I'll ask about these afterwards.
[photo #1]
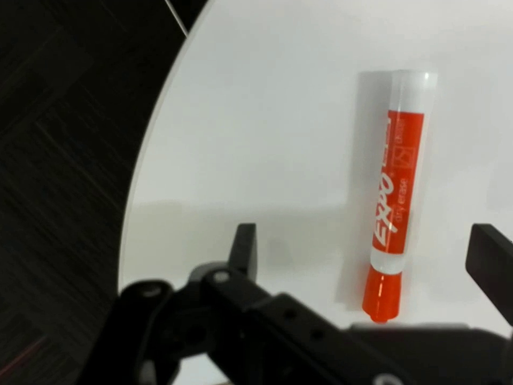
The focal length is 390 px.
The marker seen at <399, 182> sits 17cm from the camera.
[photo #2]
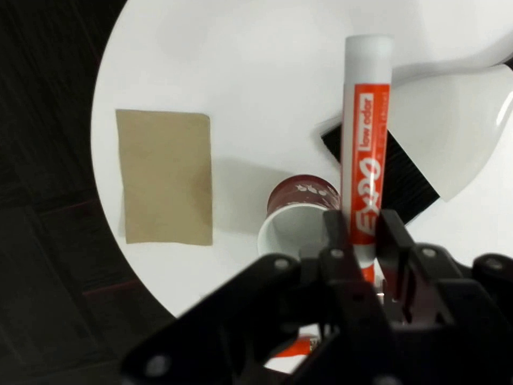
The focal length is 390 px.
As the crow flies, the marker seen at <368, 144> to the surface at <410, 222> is 35cm.
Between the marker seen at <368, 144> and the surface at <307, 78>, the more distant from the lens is the surface at <307, 78>.
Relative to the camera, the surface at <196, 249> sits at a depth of 52cm.
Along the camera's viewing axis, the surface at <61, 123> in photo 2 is 123cm out.
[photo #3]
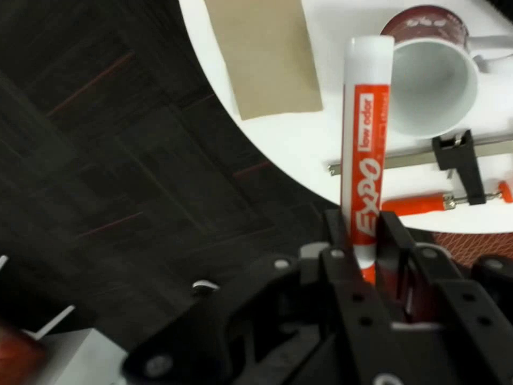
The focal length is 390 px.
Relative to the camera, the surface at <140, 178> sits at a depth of 184cm.
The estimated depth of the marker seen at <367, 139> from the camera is 15cm.
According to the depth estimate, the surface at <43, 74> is 163cm from the camera.
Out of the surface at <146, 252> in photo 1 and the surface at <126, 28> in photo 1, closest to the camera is the surface at <146, 252> in photo 1.
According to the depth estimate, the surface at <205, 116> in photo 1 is 18cm from the camera.
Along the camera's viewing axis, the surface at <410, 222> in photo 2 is 46cm out.
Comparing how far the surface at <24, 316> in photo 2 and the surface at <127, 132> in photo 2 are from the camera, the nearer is the surface at <127, 132> in photo 2.
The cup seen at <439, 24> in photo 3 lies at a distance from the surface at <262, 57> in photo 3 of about 20cm.
